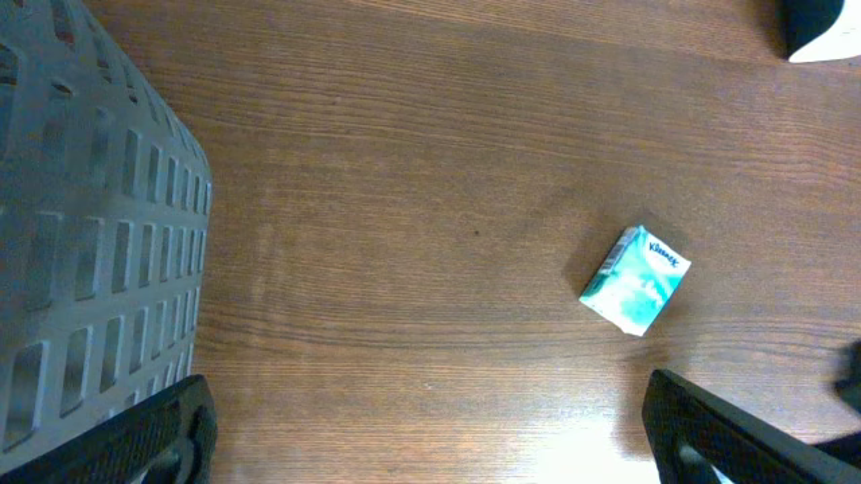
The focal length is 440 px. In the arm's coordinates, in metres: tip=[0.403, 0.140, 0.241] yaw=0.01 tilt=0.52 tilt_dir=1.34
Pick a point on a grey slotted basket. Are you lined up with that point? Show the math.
Grey slotted basket: pixel (105, 180)
Where the gripper would land: (387, 299)
Offset right in the image: about -0.104 m
Offset up in the image: about 0.057 m
Image right, in the arm's axes = (cos(yaw), sin(yaw)) = (cos(0.01), sin(0.01)) = (1.000, 0.010)
Image up, in the arm's axes = (-sin(yaw), cos(yaw)) = (-0.010, 1.000)
Move = offset right * image right + offset up * image up = -0.104 * (1.000, 0.010) + 0.057 * (-0.010, 1.000) = (-0.105, 0.056) m
Target = tip + move = (0.403, 0.140) + (-0.105, 0.056) = (0.298, 0.196) m
Length of the move = sqrt((-0.105)^2 + 0.056^2) = 0.119 m
Lined up (within 0.02 m)? 0.119 >= 0.02, so no
